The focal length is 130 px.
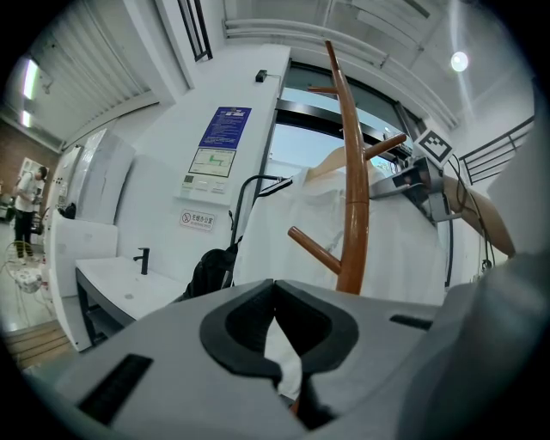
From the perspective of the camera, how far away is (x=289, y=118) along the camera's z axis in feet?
4.286

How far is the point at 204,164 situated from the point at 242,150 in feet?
0.900

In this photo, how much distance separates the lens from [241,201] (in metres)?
0.757

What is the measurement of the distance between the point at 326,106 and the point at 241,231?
197.6 centimetres

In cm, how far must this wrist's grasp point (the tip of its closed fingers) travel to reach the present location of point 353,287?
10.5

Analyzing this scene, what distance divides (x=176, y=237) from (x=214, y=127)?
86.2cm

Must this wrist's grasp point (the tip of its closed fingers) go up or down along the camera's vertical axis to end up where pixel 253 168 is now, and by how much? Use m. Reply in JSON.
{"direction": "up", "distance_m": 0.380}

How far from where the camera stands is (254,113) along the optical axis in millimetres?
883

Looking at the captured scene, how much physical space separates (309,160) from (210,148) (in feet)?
3.118

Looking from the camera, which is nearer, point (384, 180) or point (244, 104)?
point (384, 180)

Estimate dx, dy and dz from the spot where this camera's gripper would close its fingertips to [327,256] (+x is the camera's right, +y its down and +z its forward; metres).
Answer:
(0.063, -0.002, 0.052)

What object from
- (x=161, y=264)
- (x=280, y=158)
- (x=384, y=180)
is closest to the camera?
(x=384, y=180)

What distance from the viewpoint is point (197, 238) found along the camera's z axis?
2.477ft

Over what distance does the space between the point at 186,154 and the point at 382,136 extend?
2.307 meters

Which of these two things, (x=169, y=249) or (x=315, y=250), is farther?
(x=169, y=249)

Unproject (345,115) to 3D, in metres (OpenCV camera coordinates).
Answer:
(0.131, -0.188, 0.183)

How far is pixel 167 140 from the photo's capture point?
0.811m

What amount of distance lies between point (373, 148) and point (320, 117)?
5.122 feet

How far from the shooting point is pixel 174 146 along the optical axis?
2.634 feet

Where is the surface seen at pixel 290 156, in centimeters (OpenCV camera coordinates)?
(16.9, -63.4, 125.5)

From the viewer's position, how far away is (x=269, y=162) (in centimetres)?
121.3

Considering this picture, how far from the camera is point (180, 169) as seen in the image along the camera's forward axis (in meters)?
0.773

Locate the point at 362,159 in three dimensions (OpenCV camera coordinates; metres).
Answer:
(0.129, -0.087, 0.160)

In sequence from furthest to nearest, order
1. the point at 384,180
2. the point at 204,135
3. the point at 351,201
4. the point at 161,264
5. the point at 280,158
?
1. the point at 280,158
2. the point at 204,135
3. the point at 161,264
4. the point at 384,180
5. the point at 351,201

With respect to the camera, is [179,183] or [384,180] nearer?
[384,180]

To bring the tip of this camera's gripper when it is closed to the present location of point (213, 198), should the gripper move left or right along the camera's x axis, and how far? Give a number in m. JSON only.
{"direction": "left", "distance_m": 0.383}

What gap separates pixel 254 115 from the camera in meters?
0.879
